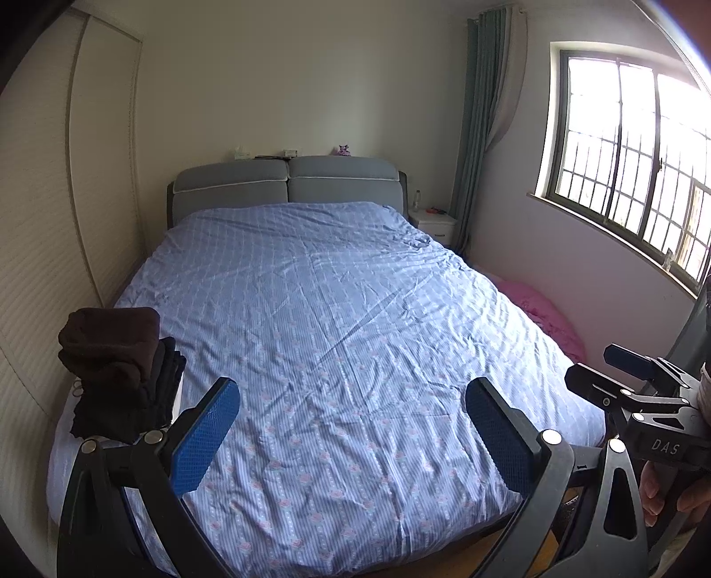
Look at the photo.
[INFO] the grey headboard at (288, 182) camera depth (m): 1.90
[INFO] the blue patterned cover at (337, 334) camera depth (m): 0.79
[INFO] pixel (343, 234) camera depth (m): 1.51
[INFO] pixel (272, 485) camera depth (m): 0.41
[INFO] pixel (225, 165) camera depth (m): 1.78
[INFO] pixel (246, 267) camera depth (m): 1.12
